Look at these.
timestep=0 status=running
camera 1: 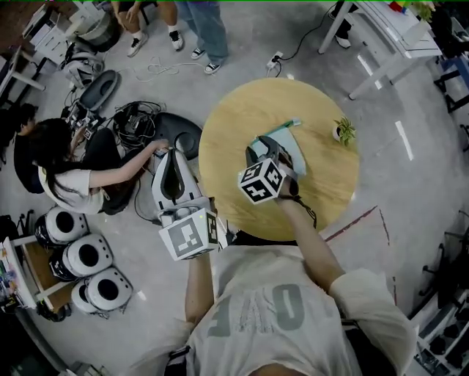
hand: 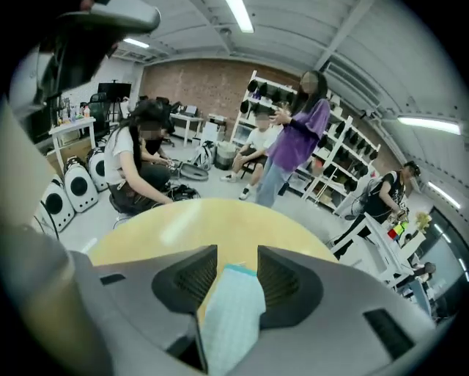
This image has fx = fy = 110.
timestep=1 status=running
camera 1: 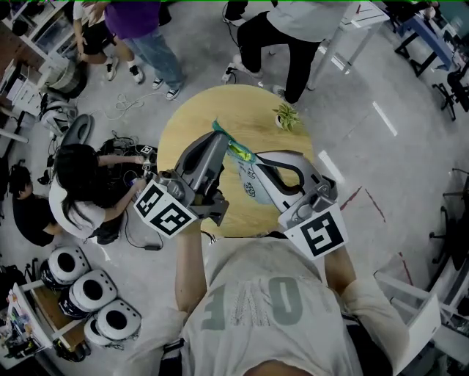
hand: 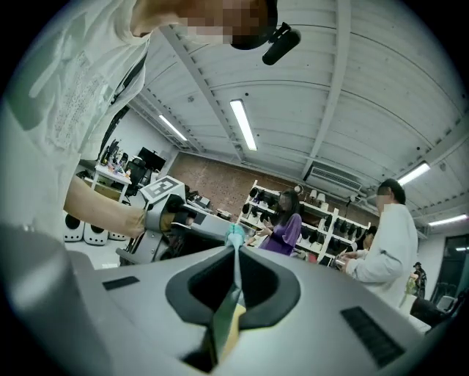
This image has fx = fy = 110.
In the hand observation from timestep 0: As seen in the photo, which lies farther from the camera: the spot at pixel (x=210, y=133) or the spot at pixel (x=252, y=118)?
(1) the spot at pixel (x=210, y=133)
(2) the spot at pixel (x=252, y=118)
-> 1
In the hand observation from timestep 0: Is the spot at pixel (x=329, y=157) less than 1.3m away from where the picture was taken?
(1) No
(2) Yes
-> 1
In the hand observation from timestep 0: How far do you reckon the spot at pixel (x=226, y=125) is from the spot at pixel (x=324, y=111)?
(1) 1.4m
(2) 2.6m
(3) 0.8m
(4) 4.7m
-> 2
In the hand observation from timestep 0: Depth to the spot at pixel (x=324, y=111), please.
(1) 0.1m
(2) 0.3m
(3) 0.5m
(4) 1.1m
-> 3
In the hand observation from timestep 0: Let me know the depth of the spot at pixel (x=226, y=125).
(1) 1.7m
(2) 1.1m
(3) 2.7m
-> 3
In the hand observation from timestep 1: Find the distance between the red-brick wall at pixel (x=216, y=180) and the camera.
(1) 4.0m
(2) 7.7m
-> 1
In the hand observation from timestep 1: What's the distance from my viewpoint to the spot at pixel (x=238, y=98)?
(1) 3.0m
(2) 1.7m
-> 2
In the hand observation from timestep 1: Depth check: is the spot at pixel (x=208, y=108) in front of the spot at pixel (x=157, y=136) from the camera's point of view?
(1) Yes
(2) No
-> 1
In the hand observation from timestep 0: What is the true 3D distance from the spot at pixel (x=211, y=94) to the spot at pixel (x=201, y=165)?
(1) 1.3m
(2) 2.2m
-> 2
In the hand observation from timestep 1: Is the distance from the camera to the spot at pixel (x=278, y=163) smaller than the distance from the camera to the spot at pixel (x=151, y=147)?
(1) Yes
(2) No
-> 1
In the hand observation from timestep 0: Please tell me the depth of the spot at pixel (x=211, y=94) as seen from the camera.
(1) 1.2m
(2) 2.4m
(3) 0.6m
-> 2
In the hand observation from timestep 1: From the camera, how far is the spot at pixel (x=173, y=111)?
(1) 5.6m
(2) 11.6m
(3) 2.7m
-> 3
